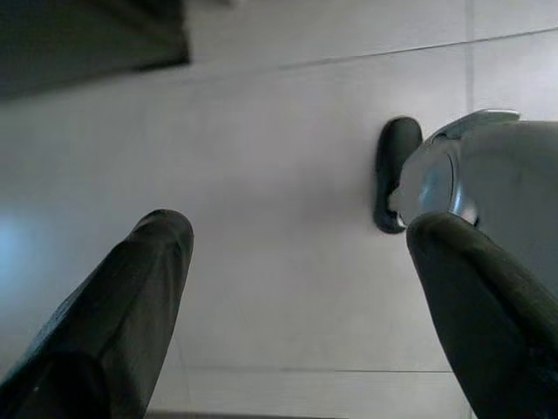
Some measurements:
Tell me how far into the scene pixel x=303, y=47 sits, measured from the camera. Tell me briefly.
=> Around 0.545 meters.
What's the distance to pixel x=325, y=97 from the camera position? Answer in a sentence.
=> I'd estimate 0.552 meters.
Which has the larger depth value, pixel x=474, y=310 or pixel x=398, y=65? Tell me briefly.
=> Looks like pixel x=398, y=65.
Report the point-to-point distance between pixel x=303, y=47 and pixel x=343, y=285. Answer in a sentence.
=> I'd say 0.395 meters.
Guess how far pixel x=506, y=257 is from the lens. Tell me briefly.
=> 0.073 meters or so.
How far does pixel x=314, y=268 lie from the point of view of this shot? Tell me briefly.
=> 0.618 meters.
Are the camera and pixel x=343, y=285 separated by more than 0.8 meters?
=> no
